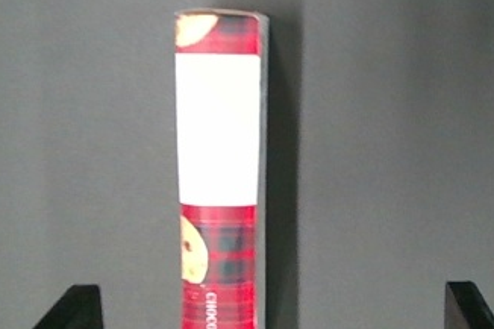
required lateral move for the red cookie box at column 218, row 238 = left
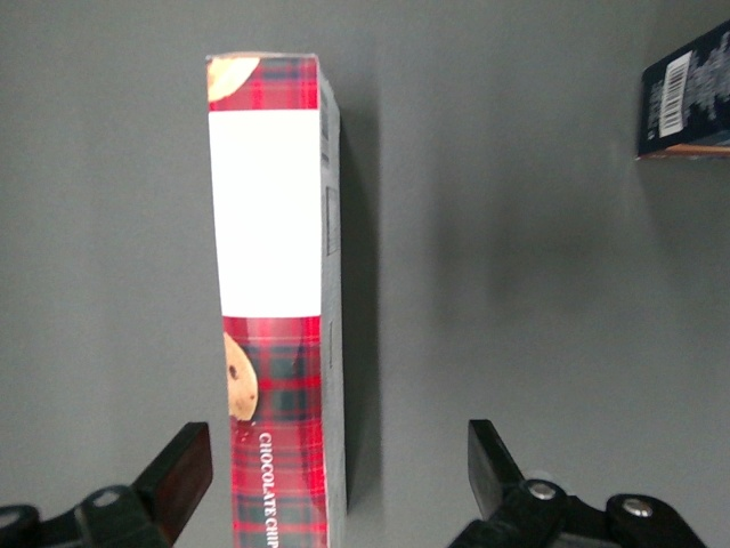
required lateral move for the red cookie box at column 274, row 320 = left
